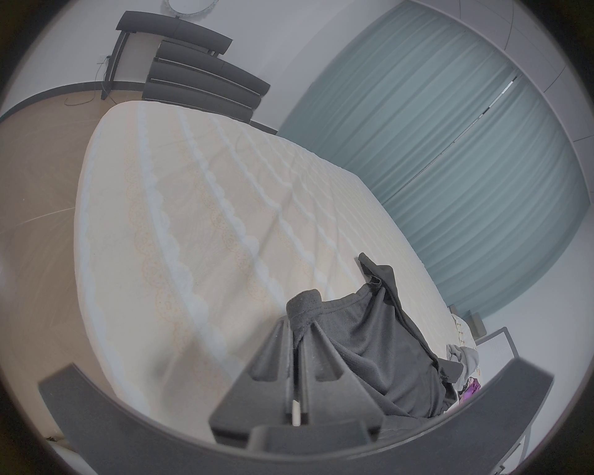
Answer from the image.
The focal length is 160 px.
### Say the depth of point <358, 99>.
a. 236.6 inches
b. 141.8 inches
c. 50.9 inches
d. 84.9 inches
c

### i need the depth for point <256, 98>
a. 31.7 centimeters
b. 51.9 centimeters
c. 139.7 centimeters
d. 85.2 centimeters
c

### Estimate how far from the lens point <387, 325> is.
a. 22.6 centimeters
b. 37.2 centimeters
a

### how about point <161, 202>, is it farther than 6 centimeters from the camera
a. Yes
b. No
a

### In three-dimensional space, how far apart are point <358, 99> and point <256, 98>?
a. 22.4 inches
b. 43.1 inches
b

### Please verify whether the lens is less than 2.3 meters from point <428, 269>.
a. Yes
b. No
a

